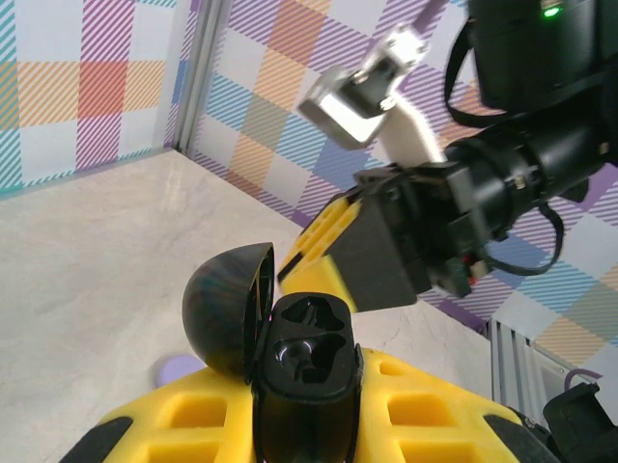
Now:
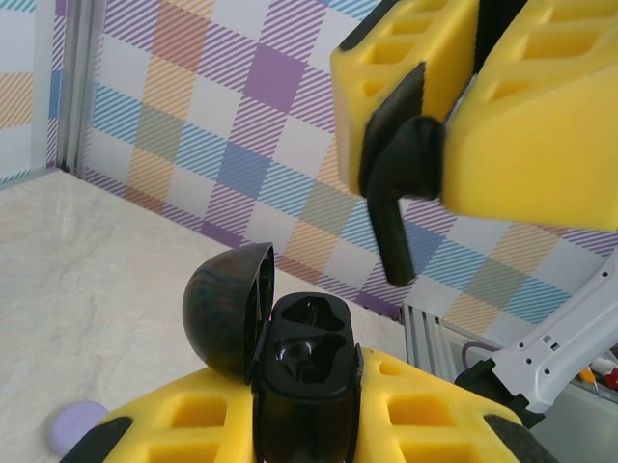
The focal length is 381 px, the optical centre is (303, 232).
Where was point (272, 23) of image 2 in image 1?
[388, 19]
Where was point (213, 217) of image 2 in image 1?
[305, 207]
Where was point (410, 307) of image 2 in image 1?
[498, 323]
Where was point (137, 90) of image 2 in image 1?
[250, 80]
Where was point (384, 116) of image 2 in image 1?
moved
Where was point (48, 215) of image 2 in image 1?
[164, 188]
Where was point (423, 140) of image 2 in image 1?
moved
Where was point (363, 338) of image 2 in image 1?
[446, 345]
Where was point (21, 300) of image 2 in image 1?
[139, 259]
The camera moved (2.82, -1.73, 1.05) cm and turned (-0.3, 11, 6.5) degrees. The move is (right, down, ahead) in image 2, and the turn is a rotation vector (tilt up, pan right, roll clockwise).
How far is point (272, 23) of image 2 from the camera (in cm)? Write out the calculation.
In image 1: (388, 19)
Lens distortion: small
Without the rotation = (388, 19) rotated by (0.3, -11, -6.5) degrees = (290, 16)
Disparity in x = 290 - 272 = 18 px
Pixels from centre = 290 - 303 = -13 px
Depth = (focal length * move right - pixels from centre * move ahead) / disparity = (381 * 2.82 - (-13) * 1.05) / 18 = (1074.42 - (-13.65)) / 18 = 1088.07 / 18 = 60.4 cm
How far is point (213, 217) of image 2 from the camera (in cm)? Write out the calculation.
In image 1: (305, 207)
Lens distortion: small
Without the rotation = (305, 207) rotated by (0.3, -11, -6.5) degrees = (228, 209)
Disparity in x = 228 - 213 = 15 px
Pixels from centre = 228 - 303 = -75 px
Depth = (focal length * move right - pixels from centre * move ahead) / disparity = (381 * 2.82 - (-75) * 1.05) / 15 = (1074.42 - (-78.75)) / 15 = 1153.17 / 15 = 76.9 cm
